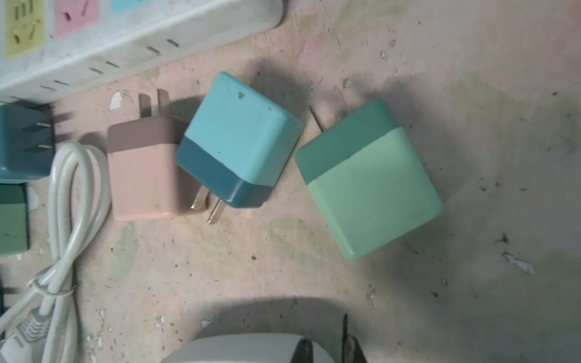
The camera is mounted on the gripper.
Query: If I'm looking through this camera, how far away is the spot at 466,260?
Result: Depth: 110 millimetres.
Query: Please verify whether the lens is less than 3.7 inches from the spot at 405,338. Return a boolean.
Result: false
